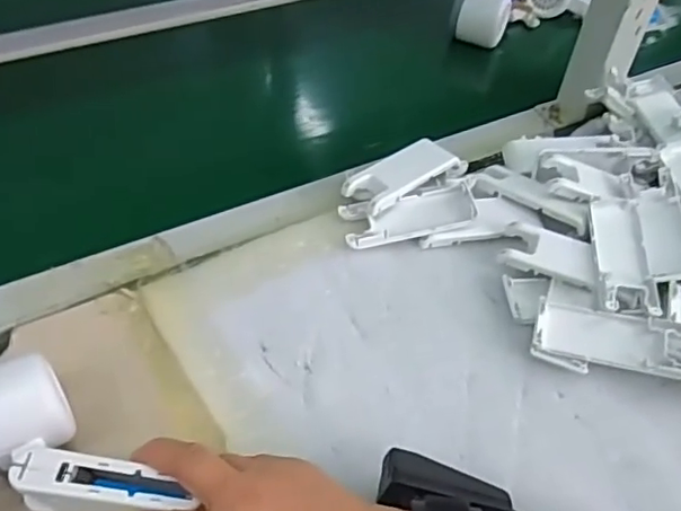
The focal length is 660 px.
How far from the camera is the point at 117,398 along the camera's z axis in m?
0.415

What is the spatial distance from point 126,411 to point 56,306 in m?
0.104

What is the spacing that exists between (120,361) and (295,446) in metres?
0.131

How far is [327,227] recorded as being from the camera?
517 mm

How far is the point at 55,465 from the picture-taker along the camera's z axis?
0.348 m

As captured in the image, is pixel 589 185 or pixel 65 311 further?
pixel 589 185

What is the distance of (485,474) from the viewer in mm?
400

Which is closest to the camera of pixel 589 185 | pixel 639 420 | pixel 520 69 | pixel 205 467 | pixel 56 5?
pixel 205 467

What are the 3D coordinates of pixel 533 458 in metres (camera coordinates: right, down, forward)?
(0.122, 0.129, 0.411)

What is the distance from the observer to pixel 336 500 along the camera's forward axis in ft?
1.037

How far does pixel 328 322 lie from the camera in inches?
18.46

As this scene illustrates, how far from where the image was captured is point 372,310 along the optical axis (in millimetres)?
479

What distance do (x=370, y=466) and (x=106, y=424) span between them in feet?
0.538

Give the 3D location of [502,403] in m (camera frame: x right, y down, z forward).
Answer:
(0.108, 0.099, 0.435)

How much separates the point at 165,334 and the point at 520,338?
249 millimetres

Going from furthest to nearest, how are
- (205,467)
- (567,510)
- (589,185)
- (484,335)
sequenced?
(589,185), (484,335), (567,510), (205,467)

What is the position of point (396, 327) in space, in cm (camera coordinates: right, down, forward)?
(4.0, 5.3, 47.2)

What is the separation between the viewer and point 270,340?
453 mm

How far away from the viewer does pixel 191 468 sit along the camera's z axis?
1.101 feet

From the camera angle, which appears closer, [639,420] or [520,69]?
[639,420]

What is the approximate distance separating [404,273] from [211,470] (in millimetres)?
228

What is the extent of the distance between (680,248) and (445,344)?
0.620 ft

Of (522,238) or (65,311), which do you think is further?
(522,238)
